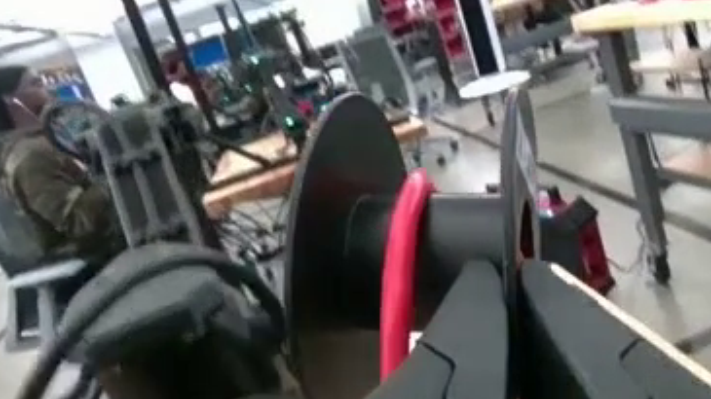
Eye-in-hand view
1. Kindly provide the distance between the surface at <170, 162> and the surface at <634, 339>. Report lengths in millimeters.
396
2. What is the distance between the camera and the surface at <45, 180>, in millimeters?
2437
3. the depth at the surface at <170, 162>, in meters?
0.434
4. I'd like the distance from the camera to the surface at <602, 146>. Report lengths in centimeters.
381.6
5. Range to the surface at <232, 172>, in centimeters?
236.3
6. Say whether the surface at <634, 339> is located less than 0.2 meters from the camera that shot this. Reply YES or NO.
YES
